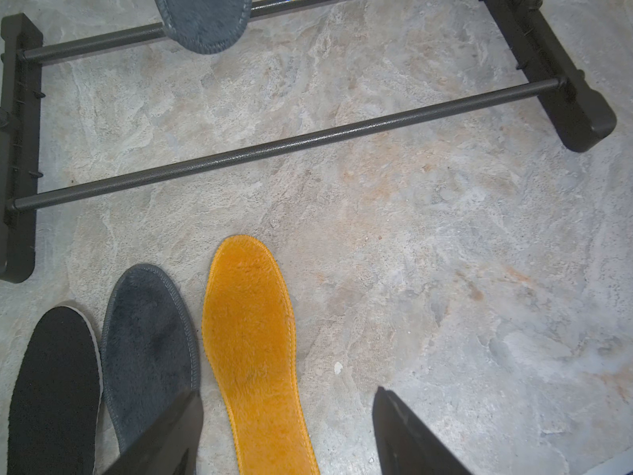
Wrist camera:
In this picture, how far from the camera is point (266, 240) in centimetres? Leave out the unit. 25.2
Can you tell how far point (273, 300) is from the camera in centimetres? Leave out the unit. 22.8
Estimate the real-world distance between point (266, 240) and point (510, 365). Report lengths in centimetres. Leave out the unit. 23.1
